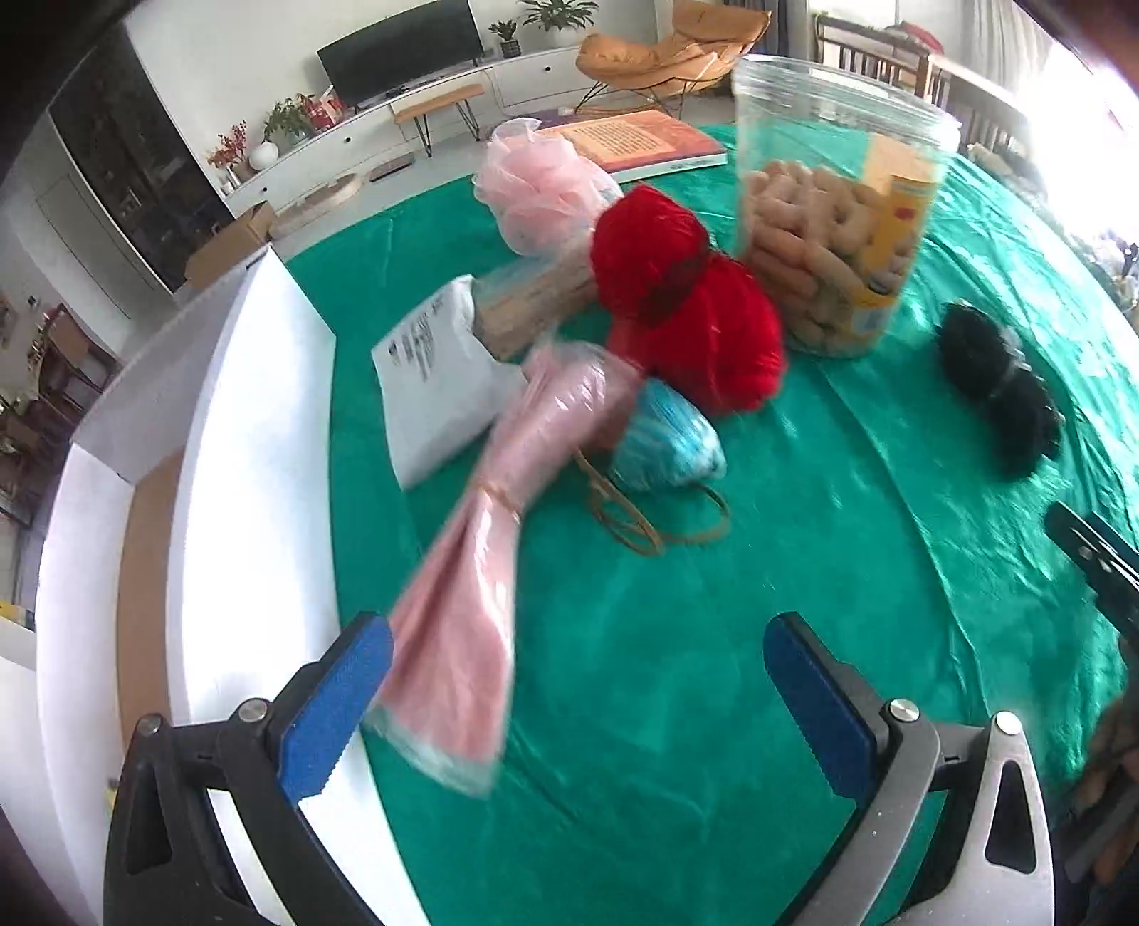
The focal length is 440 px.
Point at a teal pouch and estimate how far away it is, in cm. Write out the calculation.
Location: (670, 442)
Edges: (655, 490), (694, 407)
Span in pixels = sqrt((694 - 655)^2 + (490 - 407)^2) = 92 px
Actual span: about 3.5 cm
Depth = focal length * actual span / span in pixels = 440 * 3.5 / 92 = 16.7 cm
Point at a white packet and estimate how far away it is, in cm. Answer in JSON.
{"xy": [435, 371], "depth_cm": 18.5}
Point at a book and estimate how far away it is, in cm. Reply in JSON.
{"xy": [634, 143], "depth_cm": 29.9}
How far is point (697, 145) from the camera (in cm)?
29.1
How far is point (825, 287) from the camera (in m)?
0.161
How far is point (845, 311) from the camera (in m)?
0.164
